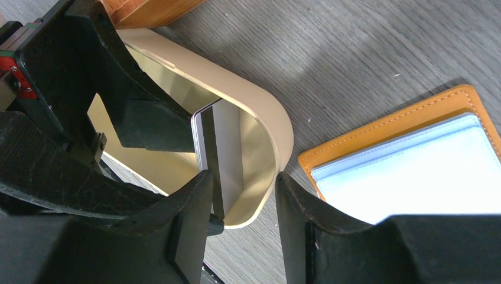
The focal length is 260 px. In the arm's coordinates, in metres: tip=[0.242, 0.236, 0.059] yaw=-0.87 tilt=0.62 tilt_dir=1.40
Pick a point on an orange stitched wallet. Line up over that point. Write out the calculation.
Orange stitched wallet: pixel (456, 102)
Going straight down, the gripper lands at: (265, 151)
Gap right in the image ~ 0.100 m
Gap up in the image ~ 0.045 m
Image right, in the arm's axes = (cos(yaw), sin(yaw)) = (cos(-0.87), sin(-0.87)) = (0.645, -0.764)
Image up, in the arm's axes = (-sin(yaw), cos(yaw)) = (0.764, 0.645)
Move = gap right * image right + gap up * image up = 0.100 * (0.645, -0.764) + 0.045 * (0.764, 0.645) = (0.099, -0.047) m
New position = tip + move = (0.242, 0.236) + (0.099, -0.047) = (0.341, 0.189) m
Distance to move = sqrt(0.099**2 + (-0.047)**2) = 0.110 m
Lined up before the move (within 0.02 m)? 0.110 >= 0.02, so no
